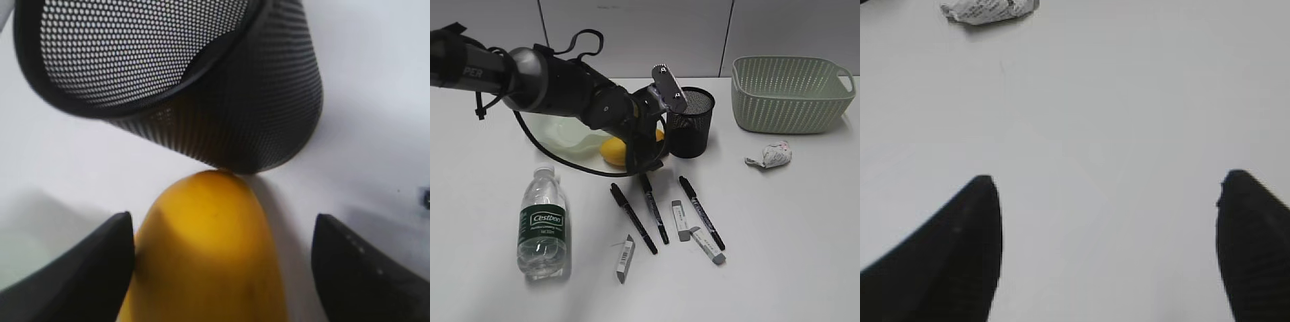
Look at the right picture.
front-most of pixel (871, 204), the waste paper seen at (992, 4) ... pixel (871, 204)
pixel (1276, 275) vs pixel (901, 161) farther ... pixel (901, 161)
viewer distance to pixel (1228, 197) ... 11 centimeters
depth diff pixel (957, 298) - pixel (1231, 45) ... -34 centimeters
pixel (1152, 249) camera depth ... 34 centimeters
